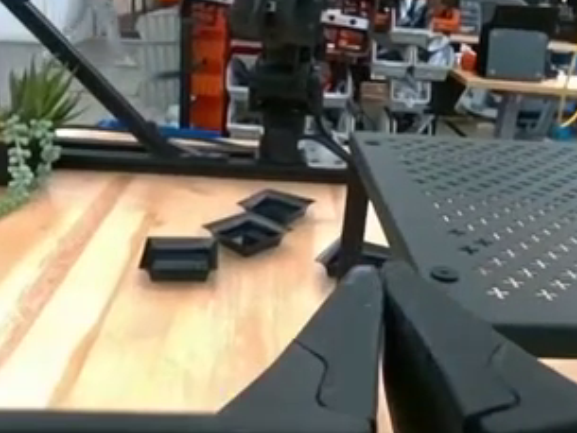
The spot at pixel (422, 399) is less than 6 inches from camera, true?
Yes
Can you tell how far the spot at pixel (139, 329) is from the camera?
The spot at pixel (139, 329) has a depth from the camera of 17.4 inches.
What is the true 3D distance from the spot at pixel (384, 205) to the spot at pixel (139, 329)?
Straight-line distance, the spot at pixel (384, 205) to the spot at pixel (139, 329): 9.5 inches.
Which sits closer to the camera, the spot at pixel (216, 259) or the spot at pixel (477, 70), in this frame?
Between the spot at pixel (216, 259) and the spot at pixel (477, 70), the one more in the foreground is the spot at pixel (216, 259).
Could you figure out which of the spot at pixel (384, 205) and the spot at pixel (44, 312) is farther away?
Ranking the spot at pixel (384, 205) and the spot at pixel (44, 312) by depth, the farther comes out as the spot at pixel (44, 312).
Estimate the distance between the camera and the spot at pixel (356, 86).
The distance from the camera to the spot at pixel (356, 86) is 93.6 inches.
